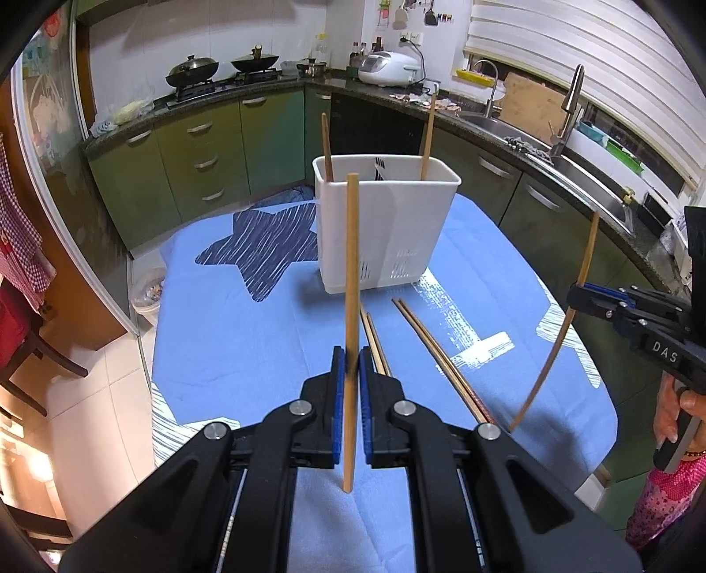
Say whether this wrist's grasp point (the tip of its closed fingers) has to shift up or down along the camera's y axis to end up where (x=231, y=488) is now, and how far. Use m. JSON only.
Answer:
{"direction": "down", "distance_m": 0.020}

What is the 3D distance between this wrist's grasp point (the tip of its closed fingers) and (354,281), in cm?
3.9

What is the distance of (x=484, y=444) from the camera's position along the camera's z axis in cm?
6.0

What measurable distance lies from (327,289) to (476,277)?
0.733ft

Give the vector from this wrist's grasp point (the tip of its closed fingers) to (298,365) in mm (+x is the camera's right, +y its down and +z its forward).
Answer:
(-54, 46, 146)

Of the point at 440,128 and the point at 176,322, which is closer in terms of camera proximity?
the point at 176,322

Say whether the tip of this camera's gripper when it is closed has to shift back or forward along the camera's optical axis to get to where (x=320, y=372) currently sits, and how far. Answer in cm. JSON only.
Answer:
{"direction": "forward", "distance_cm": 14.3}

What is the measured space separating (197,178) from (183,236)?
3.843 feet

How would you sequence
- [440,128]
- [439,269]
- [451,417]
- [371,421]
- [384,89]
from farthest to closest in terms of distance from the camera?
[384,89] > [440,128] > [439,269] > [451,417] > [371,421]

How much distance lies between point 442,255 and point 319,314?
214 mm

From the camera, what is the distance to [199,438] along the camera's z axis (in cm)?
5.9

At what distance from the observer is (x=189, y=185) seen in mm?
1265

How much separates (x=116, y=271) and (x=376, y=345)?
4.654ft

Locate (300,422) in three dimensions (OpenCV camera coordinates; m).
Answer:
(-0.015, 0.040, 0.073)

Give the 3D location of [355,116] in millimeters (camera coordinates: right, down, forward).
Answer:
(24, -801, 1078)

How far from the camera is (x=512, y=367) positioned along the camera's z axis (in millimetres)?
285

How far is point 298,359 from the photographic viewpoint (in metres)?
0.28

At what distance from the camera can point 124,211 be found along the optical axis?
1072mm

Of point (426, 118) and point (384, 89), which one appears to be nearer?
point (426, 118)

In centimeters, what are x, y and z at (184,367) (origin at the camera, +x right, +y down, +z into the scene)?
(-18.9, 9.0, 25.8)

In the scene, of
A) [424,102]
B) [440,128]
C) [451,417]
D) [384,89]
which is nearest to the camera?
[451,417]

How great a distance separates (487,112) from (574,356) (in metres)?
1.15

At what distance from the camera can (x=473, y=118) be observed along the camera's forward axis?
2.806 ft

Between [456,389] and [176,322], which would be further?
[176,322]

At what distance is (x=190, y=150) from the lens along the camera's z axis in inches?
44.20

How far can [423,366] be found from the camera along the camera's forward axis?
28.5 centimetres

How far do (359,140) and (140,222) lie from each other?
4.263 ft
